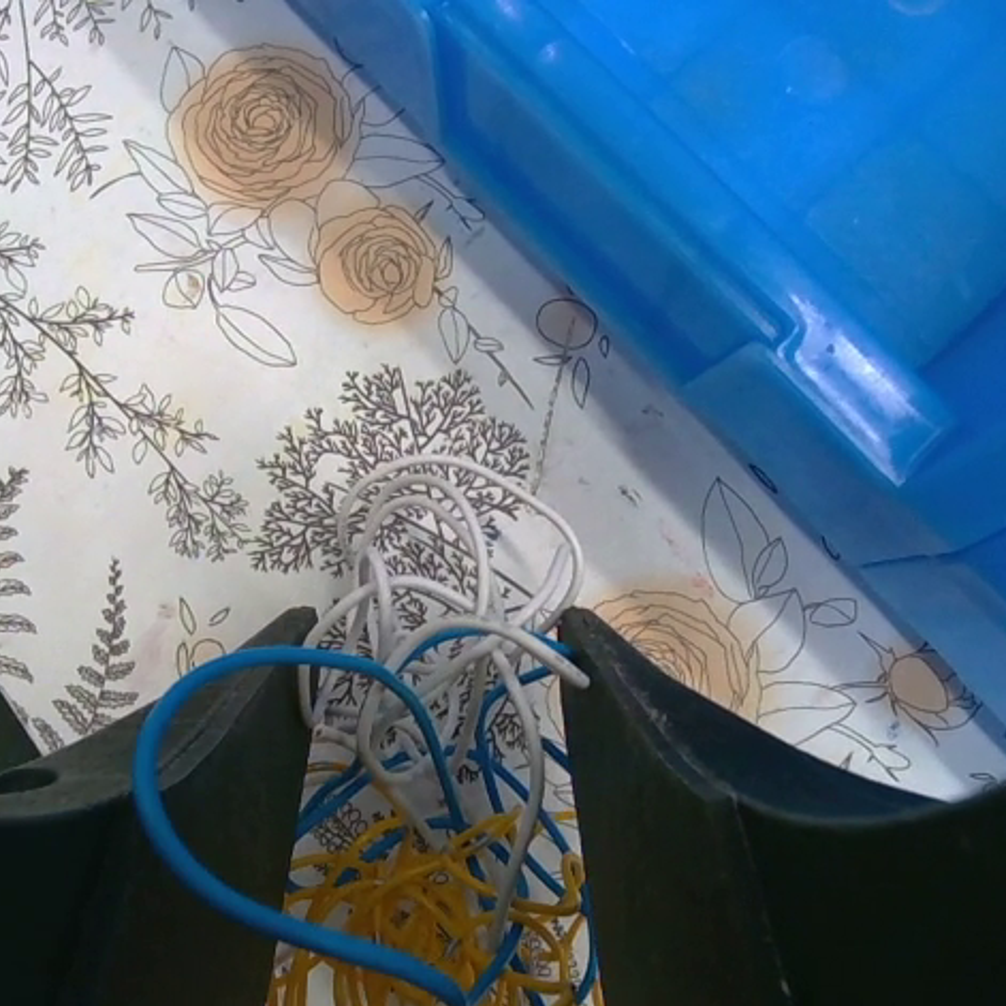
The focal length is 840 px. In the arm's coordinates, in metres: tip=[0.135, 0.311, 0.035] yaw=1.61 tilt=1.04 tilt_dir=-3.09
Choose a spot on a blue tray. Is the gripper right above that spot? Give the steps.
Blue tray: at (844, 212)
Going straight down, the gripper lands at: (438, 632)
Error right in the picture ≈ 0.087 m
Error up in the picture ≈ 0.090 m
Picture right, in the arm's axes = (cos(yaw), sin(yaw)) = (cos(1.61), sin(1.61)) = (-0.039, 0.999)
Picture up, in the arm's axes = (-sin(yaw), cos(yaw)) = (-0.999, -0.039)
Move = error right * picture right + error up * picture up = 0.087 * (-0.039, 0.999) + 0.090 * (-0.999, -0.039) = (-0.093, 0.083) m
Target = tip + move = (0.135, 0.311) + (-0.093, 0.083) = (0.042, 0.394) m
Length of the move = sqrt((-0.093)^2 + 0.083^2) = 0.125 m
Lined up (within 0.02 m)? 0.125 >= 0.02, so no
